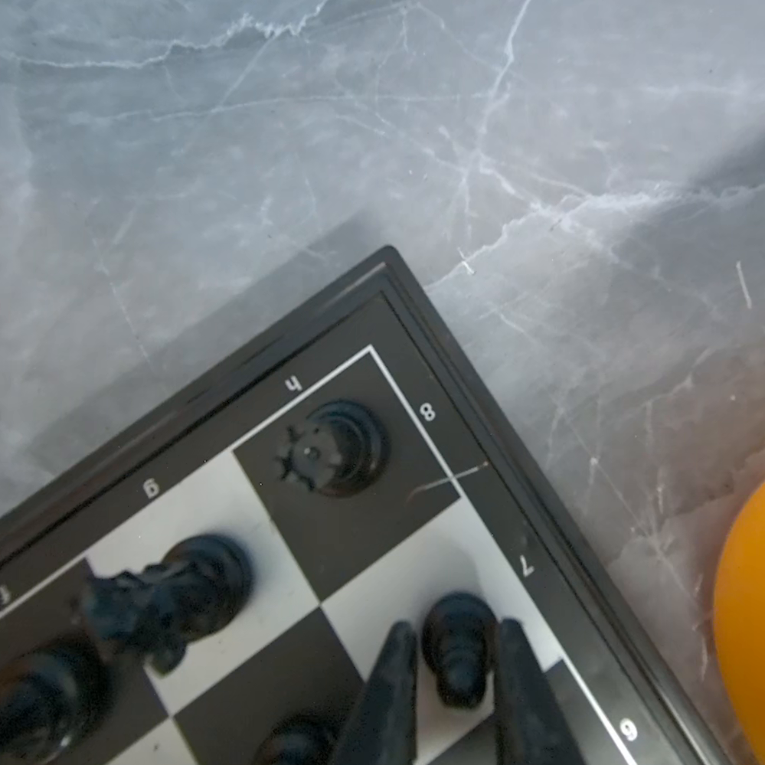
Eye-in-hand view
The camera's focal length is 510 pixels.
If the photo were rotated 180 degrees, would the black pawn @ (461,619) be to the left or right of the black chessman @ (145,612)?
Left

Once the picture is given a quarter turn to the left, is the black chessman positioned higher or lower than the black pawn?
Lower

